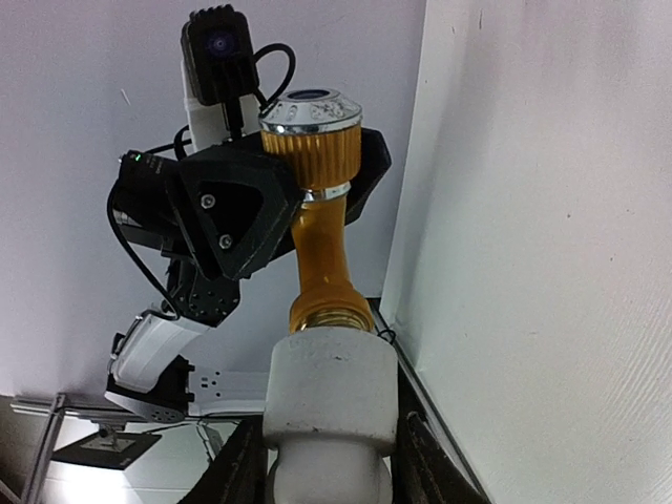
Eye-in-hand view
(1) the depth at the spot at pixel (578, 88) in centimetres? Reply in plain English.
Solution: Depth: 23.8 cm.
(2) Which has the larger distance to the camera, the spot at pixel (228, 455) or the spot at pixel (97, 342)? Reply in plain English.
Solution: The spot at pixel (97, 342), I'd say.
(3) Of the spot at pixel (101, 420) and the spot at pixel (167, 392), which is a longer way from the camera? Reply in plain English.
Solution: I think the spot at pixel (101, 420).
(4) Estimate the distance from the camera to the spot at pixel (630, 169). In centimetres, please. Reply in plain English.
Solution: Roughly 19.9 cm from the viewpoint.
